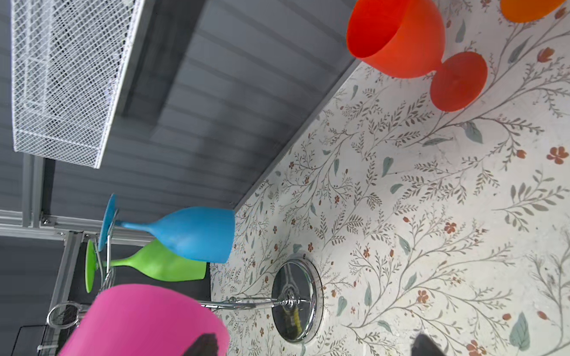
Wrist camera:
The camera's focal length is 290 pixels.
I want to know how far the point at (534,268) is from the camera. Roughly is fine. Tell me briefly. 261 mm.
I'd like to know the distance between the point at (101,136) and the point at (106,352). Roughly is fine. Tell me briefly. About 413 mm apart.
How far is the point at (101,136) from me, looking through this camera? Roughly is fine. Tell me briefly. Approximately 474 mm.
which is deeper the point at (190,186) or the point at (106,352)
Answer in a sentence. The point at (190,186), it's more distant.
Say which is nearer to the lens: the point at (569,85) or the point at (153,354). Answer in a sentence. It looks like the point at (153,354) is nearer.
what is distance of the point at (177,126) to the camera
Roughly is fine. Tell me briefly. 659 mm, roughly.
